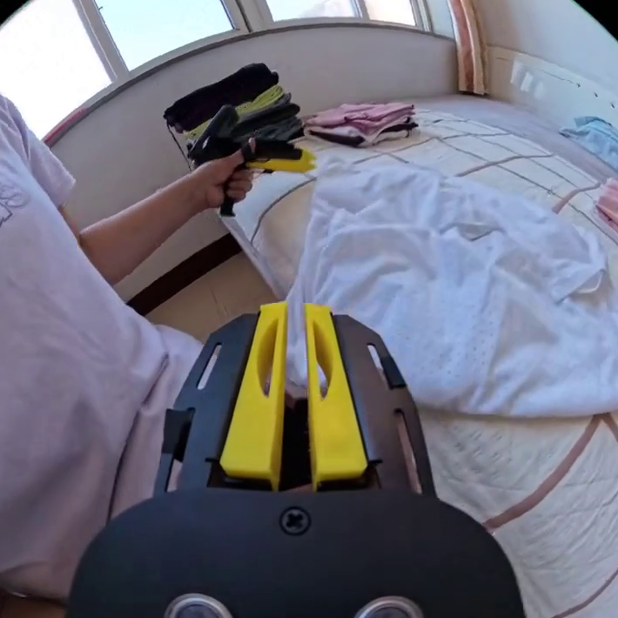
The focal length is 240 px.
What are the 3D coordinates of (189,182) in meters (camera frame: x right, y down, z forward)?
(-0.185, -0.205, 0.334)

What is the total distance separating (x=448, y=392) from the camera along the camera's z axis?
0.192 m

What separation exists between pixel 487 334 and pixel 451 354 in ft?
0.143

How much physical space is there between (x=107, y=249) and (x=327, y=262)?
0.317 m

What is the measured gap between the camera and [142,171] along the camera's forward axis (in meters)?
0.793

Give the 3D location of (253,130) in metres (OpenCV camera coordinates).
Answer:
(-0.176, -0.602, 0.690)

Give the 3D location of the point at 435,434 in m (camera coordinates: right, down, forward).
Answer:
(0.121, 0.114, 0.192)

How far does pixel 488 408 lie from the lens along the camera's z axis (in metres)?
0.166

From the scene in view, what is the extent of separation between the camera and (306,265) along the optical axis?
0.344m

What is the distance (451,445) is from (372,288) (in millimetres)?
184

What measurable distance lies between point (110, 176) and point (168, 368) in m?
1.051

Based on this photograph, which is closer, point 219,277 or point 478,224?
point 478,224

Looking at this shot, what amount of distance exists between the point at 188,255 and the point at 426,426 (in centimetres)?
146.5

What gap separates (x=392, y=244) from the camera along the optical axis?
0.295 metres

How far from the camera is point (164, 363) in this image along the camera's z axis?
0.229 m

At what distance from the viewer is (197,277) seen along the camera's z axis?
4.674 feet

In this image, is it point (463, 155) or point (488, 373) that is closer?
point (488, 373)

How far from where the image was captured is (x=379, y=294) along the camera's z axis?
0.880 ft

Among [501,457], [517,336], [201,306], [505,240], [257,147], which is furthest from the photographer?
[201,306]

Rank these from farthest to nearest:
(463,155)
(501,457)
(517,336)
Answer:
(463,155) → (517,336) → (501,457)

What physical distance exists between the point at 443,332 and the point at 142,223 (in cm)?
41.8

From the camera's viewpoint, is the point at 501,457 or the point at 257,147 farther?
the point at 257,147

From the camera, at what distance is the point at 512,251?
0.244 m
